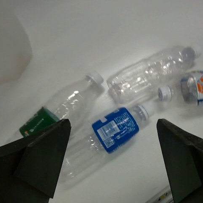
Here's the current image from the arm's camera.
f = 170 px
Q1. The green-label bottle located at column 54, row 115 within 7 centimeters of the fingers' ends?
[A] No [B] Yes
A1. [A] No

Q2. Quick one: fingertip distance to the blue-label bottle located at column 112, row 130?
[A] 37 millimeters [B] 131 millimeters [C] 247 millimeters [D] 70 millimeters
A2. [B] 131 millimeters

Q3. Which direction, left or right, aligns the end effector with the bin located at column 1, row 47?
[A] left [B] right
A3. [A] left

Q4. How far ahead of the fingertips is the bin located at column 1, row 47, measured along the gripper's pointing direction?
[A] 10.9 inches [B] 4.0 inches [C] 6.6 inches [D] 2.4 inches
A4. [C] 6.6 inches

